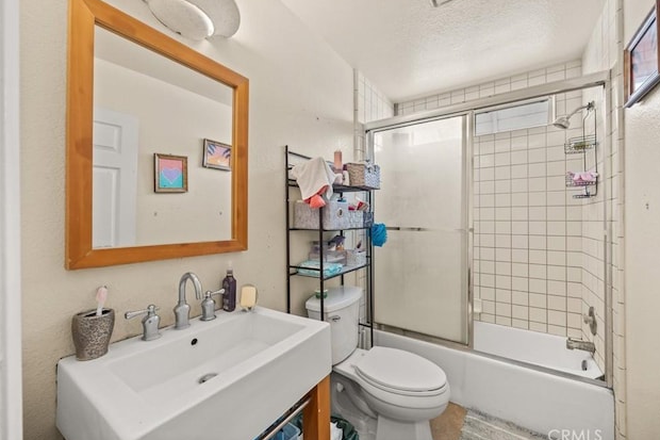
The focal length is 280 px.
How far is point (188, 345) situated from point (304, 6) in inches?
67.2

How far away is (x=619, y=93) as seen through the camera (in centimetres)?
131

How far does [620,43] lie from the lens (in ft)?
4.20

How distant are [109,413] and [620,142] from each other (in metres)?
2.08

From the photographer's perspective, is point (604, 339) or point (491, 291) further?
point (491, 291)

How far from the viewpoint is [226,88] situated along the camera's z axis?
1188 mm

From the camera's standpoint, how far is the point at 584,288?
6.53 ft

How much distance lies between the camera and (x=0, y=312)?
0.45 m

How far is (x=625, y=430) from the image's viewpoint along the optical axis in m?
1.28

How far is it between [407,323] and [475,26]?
1999 millimetres

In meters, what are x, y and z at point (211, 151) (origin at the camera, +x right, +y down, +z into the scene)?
(-0.48, -0.28, 1.14)

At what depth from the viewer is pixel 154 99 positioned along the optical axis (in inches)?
38.3

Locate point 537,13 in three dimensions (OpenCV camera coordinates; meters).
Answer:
(1.15, -1.15, 1.53)

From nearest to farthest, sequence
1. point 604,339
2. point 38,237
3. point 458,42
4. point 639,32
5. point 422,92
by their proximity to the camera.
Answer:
point 38,237 < point 639,32 < point 604,339 < point 458,42 < point 422,92

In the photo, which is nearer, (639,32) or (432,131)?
(639,32)

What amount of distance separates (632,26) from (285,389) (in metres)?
1.97

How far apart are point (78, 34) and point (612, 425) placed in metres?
2.67

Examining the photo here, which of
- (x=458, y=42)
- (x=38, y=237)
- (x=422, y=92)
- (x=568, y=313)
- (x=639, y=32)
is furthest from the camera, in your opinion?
(x=422, y=92)

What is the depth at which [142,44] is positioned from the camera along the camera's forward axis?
931 millimetres

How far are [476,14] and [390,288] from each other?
6.02 feet

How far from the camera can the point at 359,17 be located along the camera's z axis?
1592mm

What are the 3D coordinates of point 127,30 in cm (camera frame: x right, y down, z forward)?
(-63, -59, 88)
